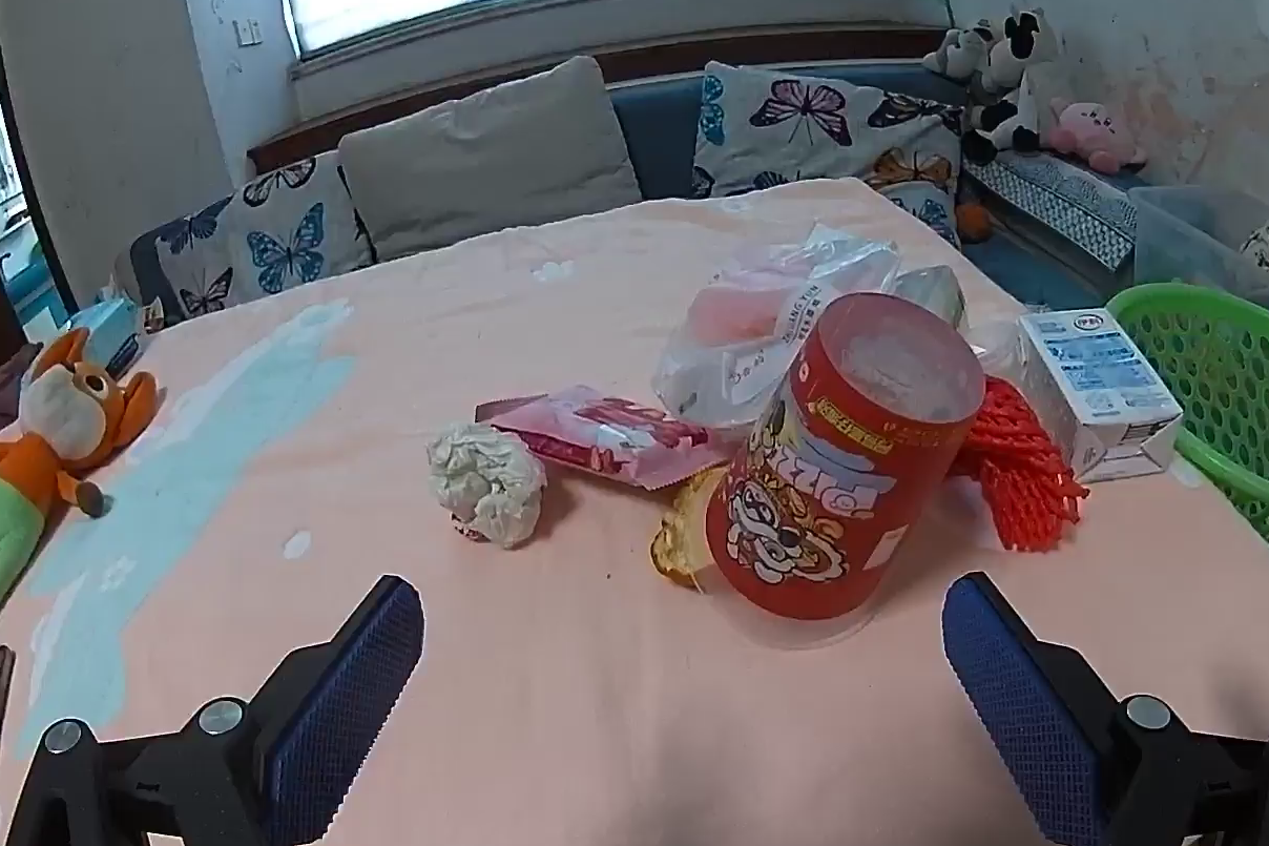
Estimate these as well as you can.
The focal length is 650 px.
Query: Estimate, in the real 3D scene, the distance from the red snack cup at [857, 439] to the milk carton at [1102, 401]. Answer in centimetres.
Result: 18.2 centimetres.
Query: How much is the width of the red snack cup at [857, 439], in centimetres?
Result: 5.8 centimetres.
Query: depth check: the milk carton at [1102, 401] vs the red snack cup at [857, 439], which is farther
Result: The milk carton.
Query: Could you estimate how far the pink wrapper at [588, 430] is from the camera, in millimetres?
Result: 307 millimetres.
